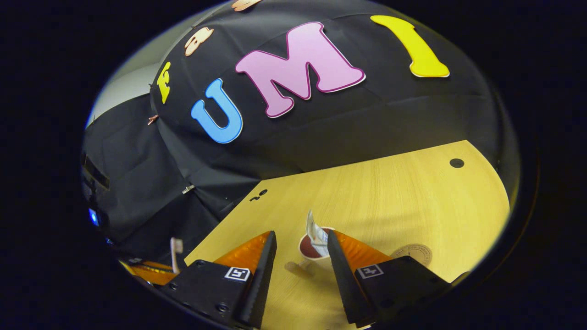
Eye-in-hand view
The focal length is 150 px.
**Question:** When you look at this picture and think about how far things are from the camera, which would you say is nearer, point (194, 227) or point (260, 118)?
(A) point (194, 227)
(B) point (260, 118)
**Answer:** B

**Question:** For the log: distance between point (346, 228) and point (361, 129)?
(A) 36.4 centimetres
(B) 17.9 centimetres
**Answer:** A

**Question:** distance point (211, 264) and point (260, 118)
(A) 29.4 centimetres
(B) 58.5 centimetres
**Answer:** B

